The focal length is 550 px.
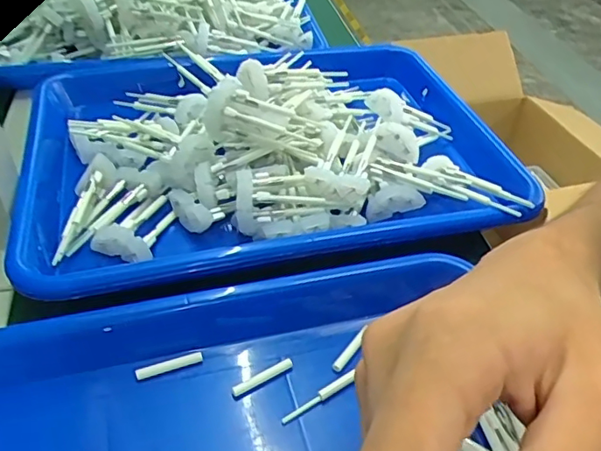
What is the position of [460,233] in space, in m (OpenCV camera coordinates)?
(0.100, 0.005, 0.345)

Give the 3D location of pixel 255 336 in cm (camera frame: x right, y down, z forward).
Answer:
(-2.4, 6.0, 30.0)

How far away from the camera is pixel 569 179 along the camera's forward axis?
140.6 centimetres

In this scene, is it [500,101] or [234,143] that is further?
[500,101]

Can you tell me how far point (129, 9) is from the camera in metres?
0.478

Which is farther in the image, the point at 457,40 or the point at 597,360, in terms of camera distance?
the point at 457,40

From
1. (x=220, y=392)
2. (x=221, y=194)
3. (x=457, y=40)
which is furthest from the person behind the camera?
(x=457, y=40)

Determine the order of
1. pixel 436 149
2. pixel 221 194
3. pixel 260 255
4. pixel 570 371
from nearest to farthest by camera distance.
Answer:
pixel 570 371 → pixel 260 255 → pixel 221 194 → pixel 436 149

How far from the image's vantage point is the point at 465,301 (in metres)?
0.154

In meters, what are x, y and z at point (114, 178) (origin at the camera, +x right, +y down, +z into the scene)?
(-0.123, -0.031, 0.367)

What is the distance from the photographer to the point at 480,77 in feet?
4.465

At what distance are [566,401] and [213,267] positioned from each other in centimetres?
20.8

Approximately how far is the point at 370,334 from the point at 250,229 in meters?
0.182

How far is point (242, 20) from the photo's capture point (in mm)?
518

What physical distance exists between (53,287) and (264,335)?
0.113m

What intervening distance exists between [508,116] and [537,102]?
102 millimetres

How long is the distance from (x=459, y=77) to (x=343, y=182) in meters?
1.118

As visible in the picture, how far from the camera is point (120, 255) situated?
0.333 metres

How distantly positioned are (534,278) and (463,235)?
166mm

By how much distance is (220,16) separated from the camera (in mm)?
508

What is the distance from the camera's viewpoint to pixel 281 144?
0.353 metres

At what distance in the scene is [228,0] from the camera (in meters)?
0.519

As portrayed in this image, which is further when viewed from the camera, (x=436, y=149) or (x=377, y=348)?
(x=436, y=149)
